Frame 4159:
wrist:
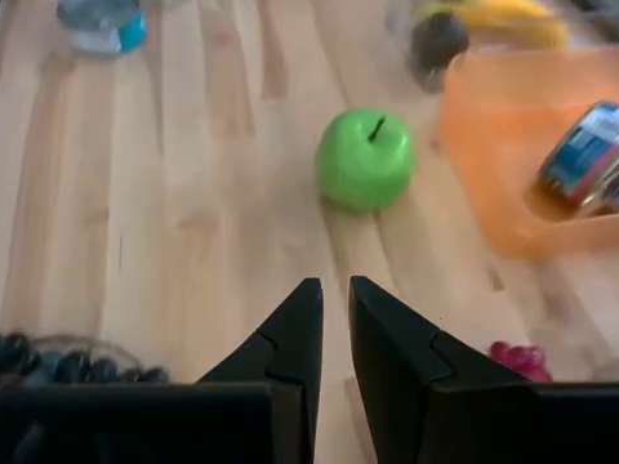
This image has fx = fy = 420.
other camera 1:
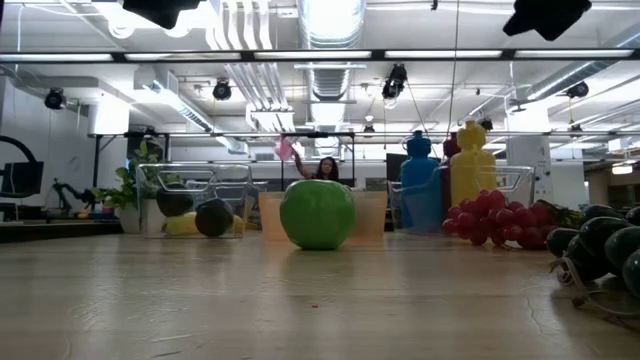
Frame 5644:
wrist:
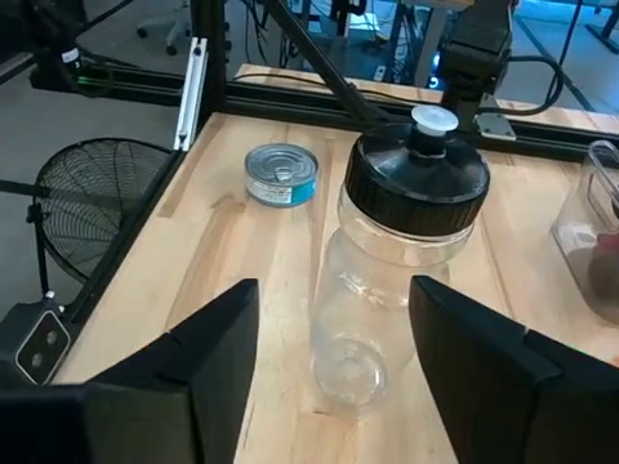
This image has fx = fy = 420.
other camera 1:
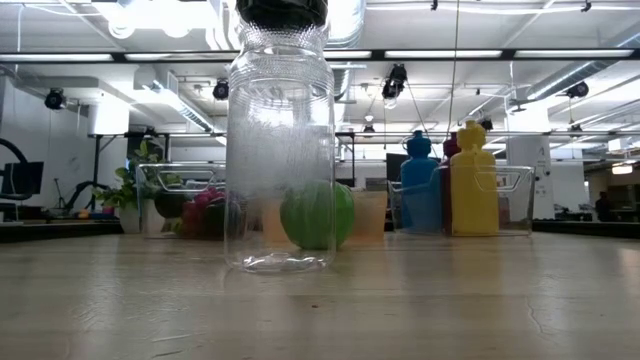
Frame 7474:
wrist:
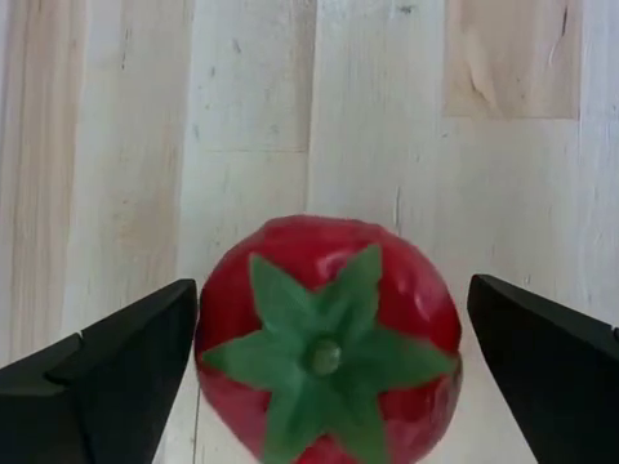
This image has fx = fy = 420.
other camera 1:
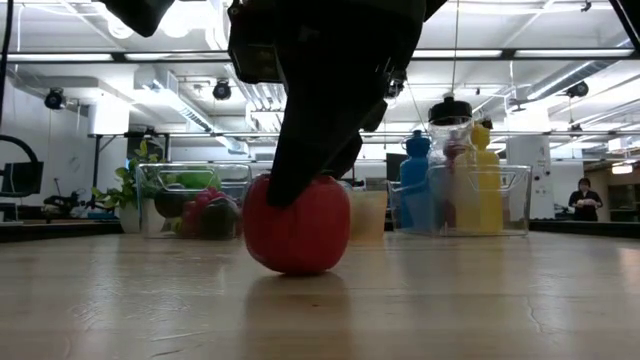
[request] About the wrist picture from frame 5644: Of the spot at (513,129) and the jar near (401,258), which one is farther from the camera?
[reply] spot at (513,129)
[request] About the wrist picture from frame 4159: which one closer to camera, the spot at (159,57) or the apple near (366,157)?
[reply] apple near (366,157)
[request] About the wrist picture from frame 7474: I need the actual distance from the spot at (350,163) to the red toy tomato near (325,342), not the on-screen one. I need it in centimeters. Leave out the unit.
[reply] 7.5
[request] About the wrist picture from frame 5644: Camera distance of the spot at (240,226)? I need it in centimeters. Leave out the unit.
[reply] 44.9
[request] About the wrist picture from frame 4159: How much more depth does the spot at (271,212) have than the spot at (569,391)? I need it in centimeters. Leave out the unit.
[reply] 32.3
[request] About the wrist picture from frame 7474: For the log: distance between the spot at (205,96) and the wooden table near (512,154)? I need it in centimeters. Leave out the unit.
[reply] 10.7
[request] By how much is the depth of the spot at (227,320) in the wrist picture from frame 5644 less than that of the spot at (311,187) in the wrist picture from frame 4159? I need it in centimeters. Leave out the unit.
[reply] 29.7
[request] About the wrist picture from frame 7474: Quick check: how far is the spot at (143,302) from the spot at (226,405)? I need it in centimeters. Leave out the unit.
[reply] 2.9
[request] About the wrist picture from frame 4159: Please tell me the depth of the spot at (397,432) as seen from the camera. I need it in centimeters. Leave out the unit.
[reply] 7.1
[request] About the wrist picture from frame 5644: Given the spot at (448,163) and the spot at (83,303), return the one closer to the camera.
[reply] spot at (448,163)
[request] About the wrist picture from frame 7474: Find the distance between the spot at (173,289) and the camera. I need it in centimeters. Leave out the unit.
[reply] 9.5
